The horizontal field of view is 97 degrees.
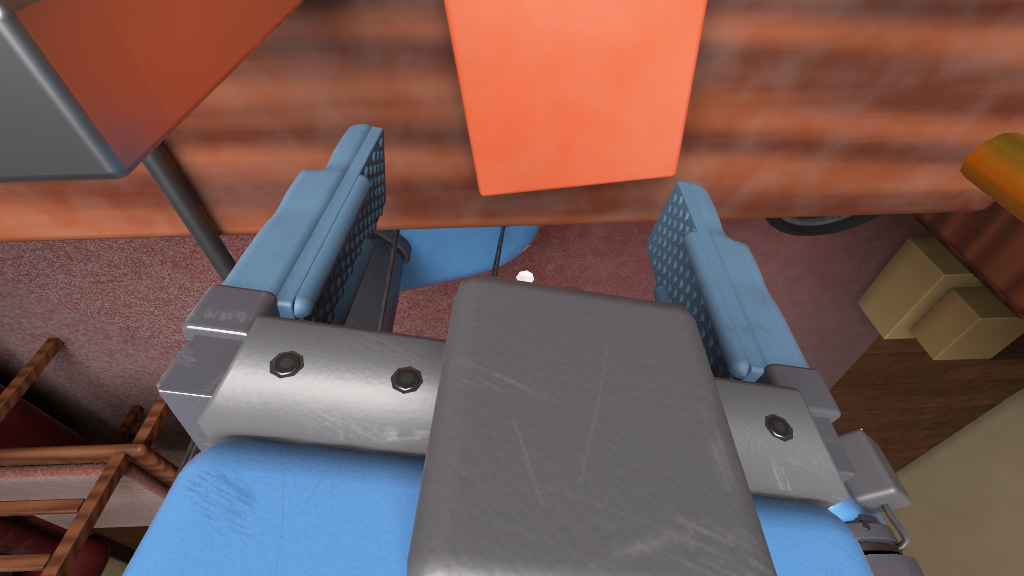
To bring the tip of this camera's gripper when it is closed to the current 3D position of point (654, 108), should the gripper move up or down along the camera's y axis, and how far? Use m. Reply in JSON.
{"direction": "up", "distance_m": 0.078}

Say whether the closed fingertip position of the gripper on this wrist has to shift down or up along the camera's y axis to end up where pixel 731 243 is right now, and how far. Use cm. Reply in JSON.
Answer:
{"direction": "down", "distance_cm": 2.1}

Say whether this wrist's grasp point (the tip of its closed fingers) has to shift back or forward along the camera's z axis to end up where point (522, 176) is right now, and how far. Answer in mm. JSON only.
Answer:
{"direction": "forward", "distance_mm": 159}

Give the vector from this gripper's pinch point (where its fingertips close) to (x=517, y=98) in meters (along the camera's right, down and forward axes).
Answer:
(-0.002, -0.082, 0.120)

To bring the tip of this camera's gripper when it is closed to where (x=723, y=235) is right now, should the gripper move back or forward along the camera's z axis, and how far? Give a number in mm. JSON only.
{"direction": "back", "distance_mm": 25}

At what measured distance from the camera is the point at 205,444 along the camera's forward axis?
85 millimetres

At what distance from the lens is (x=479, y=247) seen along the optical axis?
103.5 cm

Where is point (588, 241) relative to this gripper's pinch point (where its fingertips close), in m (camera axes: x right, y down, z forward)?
(0.225, -0.107, 1.209)

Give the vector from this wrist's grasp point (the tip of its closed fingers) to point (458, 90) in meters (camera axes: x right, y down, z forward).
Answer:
(-0.039, -0.094, 0.137)

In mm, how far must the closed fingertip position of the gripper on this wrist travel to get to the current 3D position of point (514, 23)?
142

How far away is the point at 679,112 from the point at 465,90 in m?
0.13

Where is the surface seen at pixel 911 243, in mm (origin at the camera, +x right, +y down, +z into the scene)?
(1216, -135, 1381)

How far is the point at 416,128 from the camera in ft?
1.02

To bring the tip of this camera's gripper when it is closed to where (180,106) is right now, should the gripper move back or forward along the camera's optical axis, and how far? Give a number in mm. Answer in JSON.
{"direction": "back", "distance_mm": 42}

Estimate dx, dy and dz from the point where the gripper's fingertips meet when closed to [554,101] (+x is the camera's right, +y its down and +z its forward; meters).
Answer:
(0.021, -0.081, 0.122)

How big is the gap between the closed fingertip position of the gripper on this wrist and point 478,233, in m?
0.86

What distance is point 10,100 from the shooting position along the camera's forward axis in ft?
0.27

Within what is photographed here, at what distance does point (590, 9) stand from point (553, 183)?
0.11m

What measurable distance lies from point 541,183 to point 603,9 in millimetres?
111

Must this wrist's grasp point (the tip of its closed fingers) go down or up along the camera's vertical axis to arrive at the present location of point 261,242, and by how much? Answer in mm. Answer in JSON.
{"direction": "down", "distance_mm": 23}
